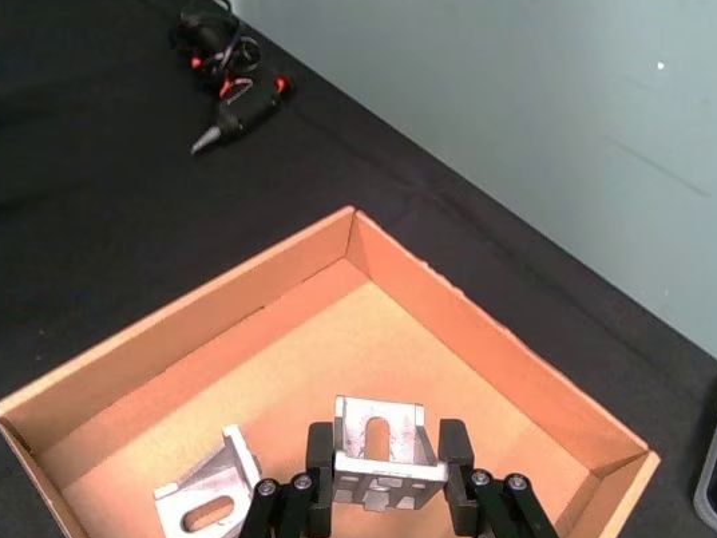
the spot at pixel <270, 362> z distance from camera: 28 cm
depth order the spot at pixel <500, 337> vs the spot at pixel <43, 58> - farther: The spot at pixel <43, 58>
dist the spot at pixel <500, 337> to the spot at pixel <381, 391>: 7 cm
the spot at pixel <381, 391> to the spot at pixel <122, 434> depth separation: 4 cm
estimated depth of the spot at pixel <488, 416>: 28 cm
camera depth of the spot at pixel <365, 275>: 33 cm
